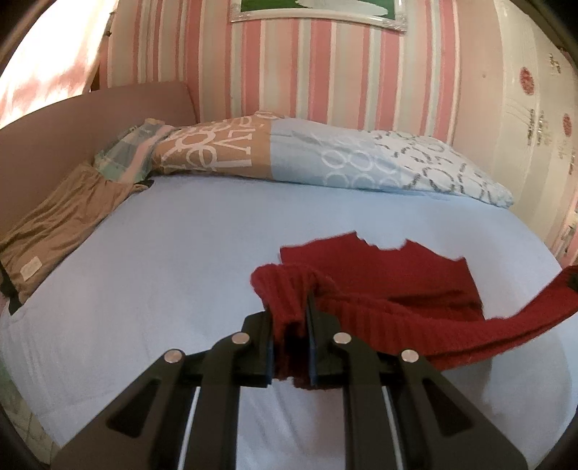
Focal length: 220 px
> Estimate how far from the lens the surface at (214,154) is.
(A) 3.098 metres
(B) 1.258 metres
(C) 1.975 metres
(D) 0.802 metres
D
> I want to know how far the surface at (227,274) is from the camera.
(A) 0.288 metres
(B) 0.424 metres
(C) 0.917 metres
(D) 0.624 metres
B
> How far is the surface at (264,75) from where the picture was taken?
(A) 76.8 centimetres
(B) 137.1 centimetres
B
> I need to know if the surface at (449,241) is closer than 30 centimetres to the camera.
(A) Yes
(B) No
B
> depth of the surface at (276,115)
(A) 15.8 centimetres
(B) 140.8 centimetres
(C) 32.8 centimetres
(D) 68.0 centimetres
B
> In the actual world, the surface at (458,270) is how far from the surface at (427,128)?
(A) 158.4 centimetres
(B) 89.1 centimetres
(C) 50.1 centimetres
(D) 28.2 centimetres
A
